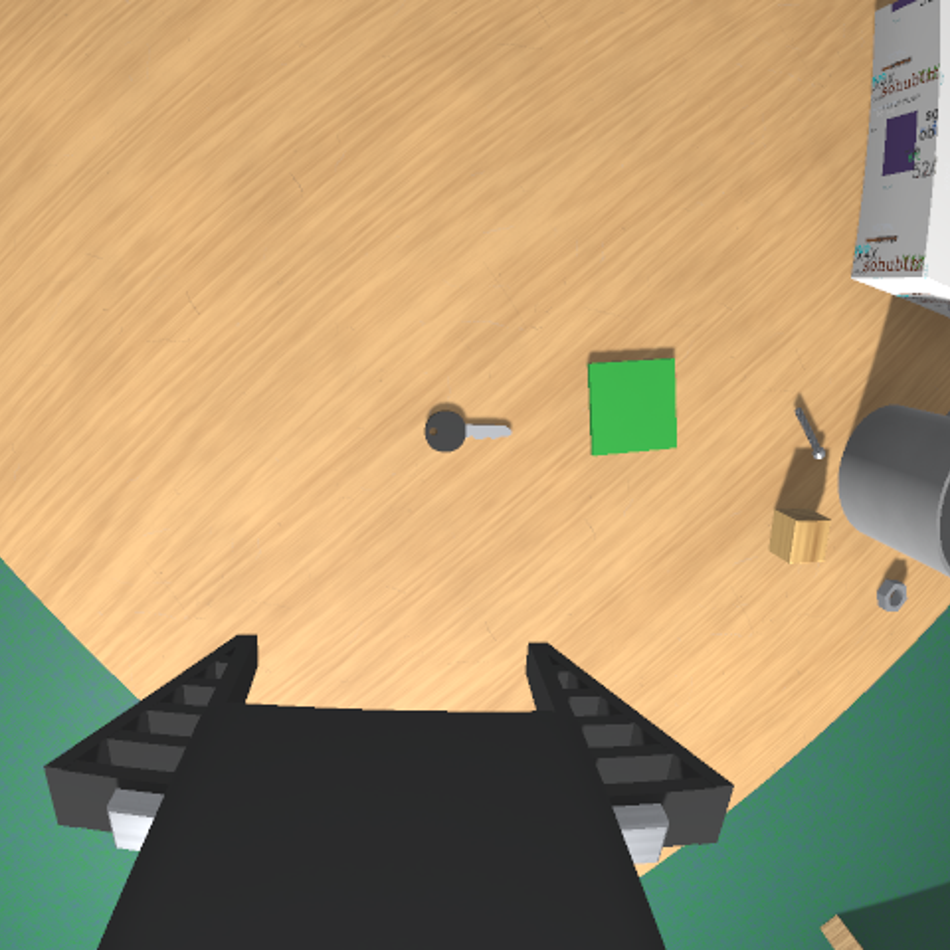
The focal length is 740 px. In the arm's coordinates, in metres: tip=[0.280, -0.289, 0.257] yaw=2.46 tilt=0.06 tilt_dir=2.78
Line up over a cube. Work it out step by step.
Cube: pixel (798, 535)
Spot straight below the gripper: (371, 463)
Gap right in the image ~ 0.241 m
Gap up in the image ~ -0.031 m
Image right, in the arm's axes = (cos(yaw), sin(yaw)) = (cos(2.46), sin(2.46)) = (-0.777, 0.630)
Image up, in the arm's axes = (-sin(yaw), cos(yaw)) = (-0.630, -0.777)
Move = gap right * image right + gap up * image up = 0.241 * (-0.777, 0.630) + (-0.031) * (-0.630, -0.777) = (-0.168, 0.176) m
Target = tip + move = (0.280, -0.289) + (-0.168, 0.176) = (0.112, -0.113) m
Length of the move = sqrt((-0.168)**2 + 0.176**2) = 0.243 m
Lined up before moving (within 0.02 m)? 0.243 >= 0.02, so no
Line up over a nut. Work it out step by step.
Nut: pixel (895, 598)
Spot straight below the gripper: (371, 463)
Gap right in the image ~ 0.351 m
Gap up in the image ~ -0.083 m
Image right, in the arm's axes = (cos(yaw), sin(yaw)) = (cos(2.46), sin(2.46)) = (-0.777, 0.630)
Image up, in the arm's axes = (-sin(yaw), cos(yaw)) = (-0.630, -0.777)
Move = gap right * image right + gap up * image up = 0.351 * (-0.777, 0.630) + (-0.083) * (-0.630, -0.777) = (-0.220, 0.286) m
Target = tip + move = (0.280, -0.289) + (-0.220, 0.286) = (0.060, -0.003) m
Length of the move = sqrt((-0.220)**2 + 0.286**2) = 0.361 m
Lined up before moving (within 0.02 m)? 0.361 >= 0.02, so no
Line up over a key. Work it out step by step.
Key: pixel (458, 432)
Spot straight below the gripper: (371, 463)
Gap right in the image ~ 0.044 m
Gap up in the image ~ 0.017 m
Image right, in the arm's axes = (cos(yaw), sin(yaw)) = (cos(2.46), sin(2.46)) = (-0.777, 0.630)
Image up, in the arm's axes = (-sin(yaw), cos(yaw)) = (-0.630, -0.777)
Move = gap right * image right + gap up * image up = 0.044 * (-0.777, 0.630) + 0.017 * (-0.630, -0.777) = (-0.045, 0.015) m
Target = tip + move = (0.280, -0.289) + (-0.045, 0.015) = (0.235, -0.274) m
Length of the move = sqrt((-0.045)**2 + 0.015**2) = 0.047 m
Lined up before moving (within 0.02 m)? 0.047 >= 0.02, so no
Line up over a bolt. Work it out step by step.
Bolt: pixel (810, 434)
Spot straight below the gripper: (371, 463)
Gap right in the image ~ 0.253 m
Gap up in the image ~ 0.024 m
Image right, in the arm's axes = (cos(yaw), sin(yaw)) = (cos(2.46), sin(2.46)) = (-0.777, 0.630)
Image up, in the arm's axes = (-sin(yaw), cos(yaw)) = (-0.630, -0.777)
Move = gap right * image right + gap up * image up = 0.253 * (-0.777, 0.630) + 0.024 * (-0.630, -0.777) = (-0.212, 0.141) m
Target = tip + move = (0.280, -0.289) + (-0.212, 0.141) = (0.068, -0.148) m
Length of the move = sqrt((-0.212)**2 + 0.141**2) = 0.255 m
Lined up before moving (within 0.02 m)? 0.255 >= 0.02, so no
